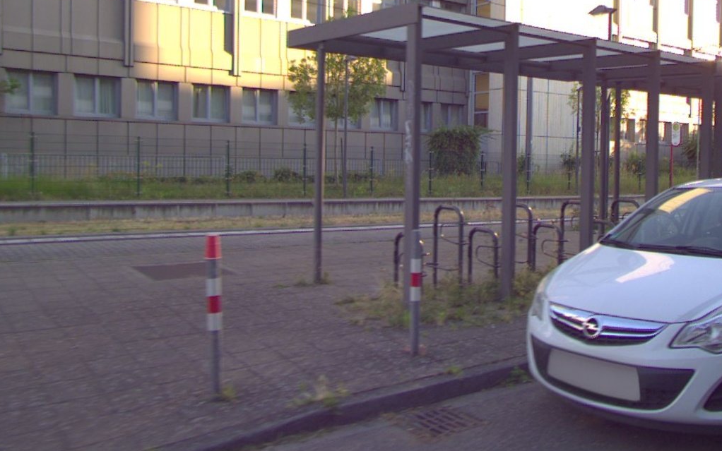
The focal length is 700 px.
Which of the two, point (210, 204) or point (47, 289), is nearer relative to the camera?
point (47, 289)

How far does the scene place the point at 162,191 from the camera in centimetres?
2092

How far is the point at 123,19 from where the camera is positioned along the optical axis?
27928mm

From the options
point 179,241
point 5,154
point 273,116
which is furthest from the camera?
point 273,116

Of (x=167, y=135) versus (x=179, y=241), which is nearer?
(x=179, y=241)

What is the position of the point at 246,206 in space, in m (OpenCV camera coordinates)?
(-3.00, -0.51, 19.25)

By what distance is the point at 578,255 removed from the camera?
4.71 metres

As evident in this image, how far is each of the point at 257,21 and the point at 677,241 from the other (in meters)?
28.6

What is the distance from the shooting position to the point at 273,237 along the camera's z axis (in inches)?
424

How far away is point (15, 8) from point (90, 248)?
2063cm

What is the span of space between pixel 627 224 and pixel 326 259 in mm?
4613

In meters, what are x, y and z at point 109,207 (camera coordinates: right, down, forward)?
(-5.90, -0.45, 17.42)

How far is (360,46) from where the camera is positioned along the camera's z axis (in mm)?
8390

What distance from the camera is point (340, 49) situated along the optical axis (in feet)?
27.6

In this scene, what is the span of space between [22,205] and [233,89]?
15.0 metres

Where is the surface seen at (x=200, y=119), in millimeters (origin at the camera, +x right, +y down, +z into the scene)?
(-6587, -4272, 29877)

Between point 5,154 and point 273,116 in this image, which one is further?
point 273,116

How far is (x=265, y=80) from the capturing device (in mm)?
31167

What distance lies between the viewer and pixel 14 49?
2609 centimetres

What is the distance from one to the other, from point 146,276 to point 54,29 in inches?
882

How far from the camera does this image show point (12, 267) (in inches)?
312

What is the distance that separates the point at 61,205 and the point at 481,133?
24498mm

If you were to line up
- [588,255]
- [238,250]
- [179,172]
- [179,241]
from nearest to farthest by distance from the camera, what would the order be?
[588,255], [238,250], [179,241], [179,172]
